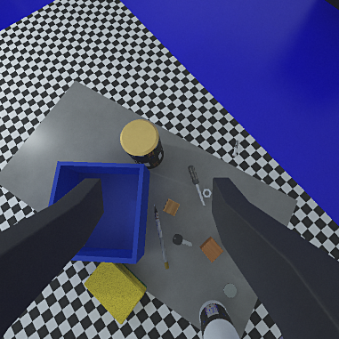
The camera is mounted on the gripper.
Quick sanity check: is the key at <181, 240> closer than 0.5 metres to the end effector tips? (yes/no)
Yes.
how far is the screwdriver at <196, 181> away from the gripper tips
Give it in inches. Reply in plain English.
The screwdriver at <196, 181> is located 12.5 inches from the end effector's fingertips.
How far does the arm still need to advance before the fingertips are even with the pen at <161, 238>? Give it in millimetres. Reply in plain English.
Along the tool axis, the pen at <161, 238> sits beyond the tool tip by 241 millimetres.
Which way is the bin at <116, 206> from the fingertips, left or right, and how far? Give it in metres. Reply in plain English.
The left-right offset of the bin at <116, 206> with respect to the end effector is 0.106 metres left.
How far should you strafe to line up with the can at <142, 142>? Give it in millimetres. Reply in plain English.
Relative to the jaws, the side-to-side position of the can at <142, 142> is 41 millimetres left.
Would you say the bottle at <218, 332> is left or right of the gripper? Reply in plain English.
From the hand's current position, the bottle at <218, 332> is to the right.
